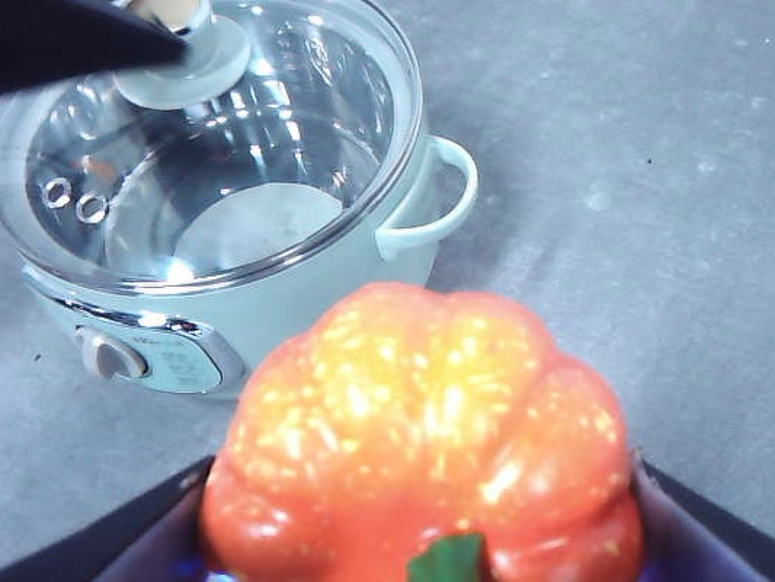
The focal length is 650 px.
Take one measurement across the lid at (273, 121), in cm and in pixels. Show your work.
Real span ≈ 23.1 cm
Opposite edges: (17, 240), (413, 58)
Span in the image = √((413 − 17)² + (240 − 58)²) = 436 px
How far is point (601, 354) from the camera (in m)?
0.429
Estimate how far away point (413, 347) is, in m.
0.107
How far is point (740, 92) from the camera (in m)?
0.540
